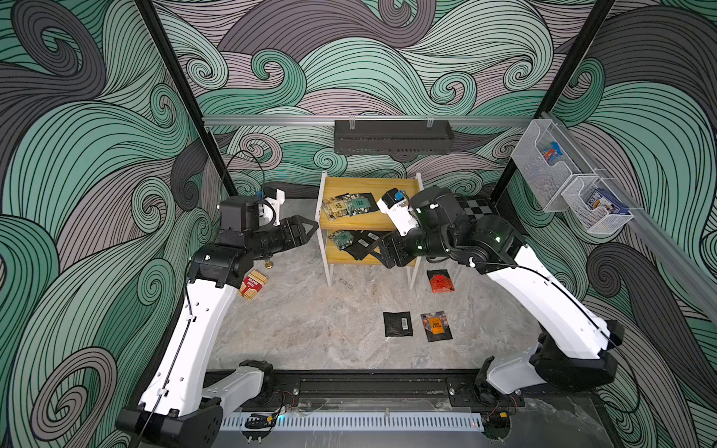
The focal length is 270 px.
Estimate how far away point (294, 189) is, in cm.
123.8
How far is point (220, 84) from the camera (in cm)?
89.6
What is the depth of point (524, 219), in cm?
107.4
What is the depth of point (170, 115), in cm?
84.0
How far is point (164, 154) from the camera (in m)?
0.82
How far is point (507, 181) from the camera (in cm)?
116.6
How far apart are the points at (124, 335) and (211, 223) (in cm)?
49.7
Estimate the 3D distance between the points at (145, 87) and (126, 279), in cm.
51.2
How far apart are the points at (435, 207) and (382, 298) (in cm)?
58.4
